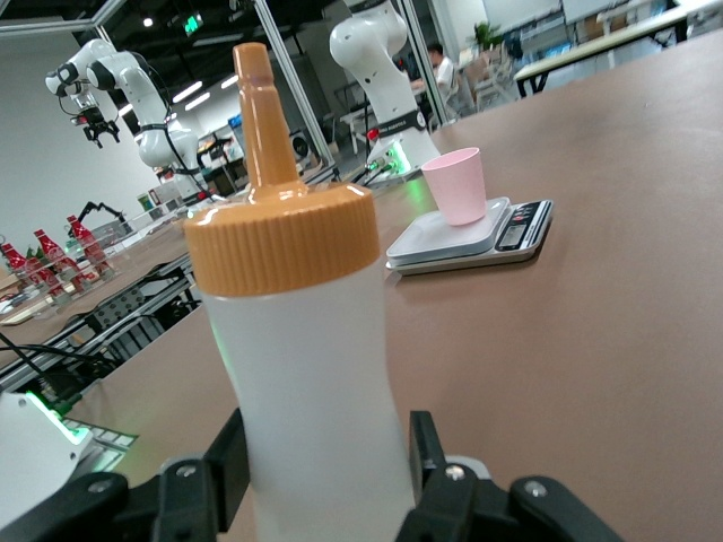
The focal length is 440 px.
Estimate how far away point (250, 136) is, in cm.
11.3
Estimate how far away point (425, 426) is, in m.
0.141
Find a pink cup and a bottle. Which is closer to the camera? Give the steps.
Pink cup: at (455, 180), depth ~ 53.2 cm
Bottle: at (287, 265), depth ~ 9.7 cm
Comparison: 9.7 < 53.2
Closer to the camera: bottle
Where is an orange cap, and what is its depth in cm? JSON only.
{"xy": [297, 236], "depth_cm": 9.7}
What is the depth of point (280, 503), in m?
0.118
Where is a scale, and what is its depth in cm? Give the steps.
Location: (511, 232)
Edges: (392, 243), (548, 225)
Span in pixels = sqrt((548 - 392)**2 + (243 - 225)**2) = 157 px
Real span ~ 20.3 cm
Distance from the camera = focal length * real span / span in pixels = 440 * 20.3 / 157 = 56.9 cm
